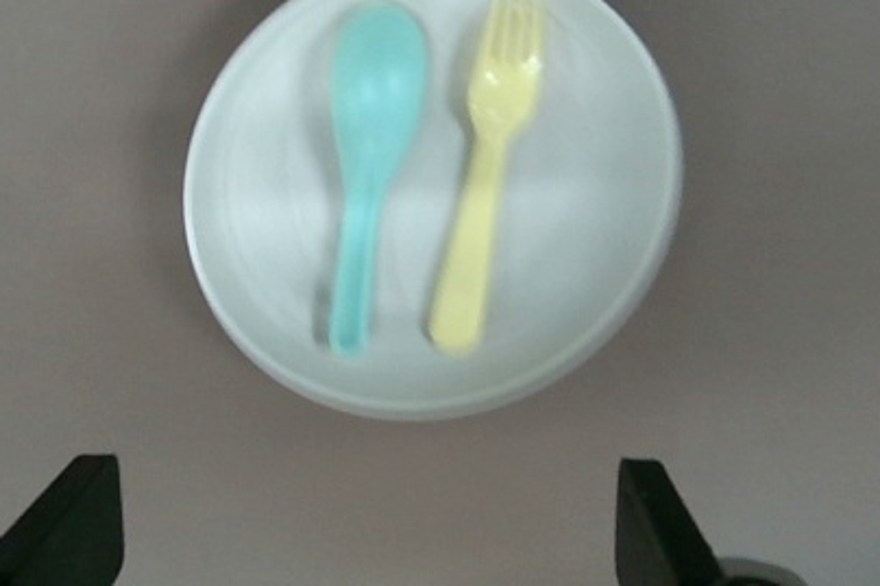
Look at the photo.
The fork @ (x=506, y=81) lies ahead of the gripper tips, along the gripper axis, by 17.8 centimeters.
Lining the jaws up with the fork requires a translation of 4.3 centimeters right and 9.1 centimeters up.
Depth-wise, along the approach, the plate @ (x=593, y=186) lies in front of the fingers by 20.4 centimeters.
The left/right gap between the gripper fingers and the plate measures 8.3 centimeters right.
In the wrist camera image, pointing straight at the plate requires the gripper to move up.
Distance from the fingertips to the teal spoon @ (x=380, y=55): 19.2 centimeters.
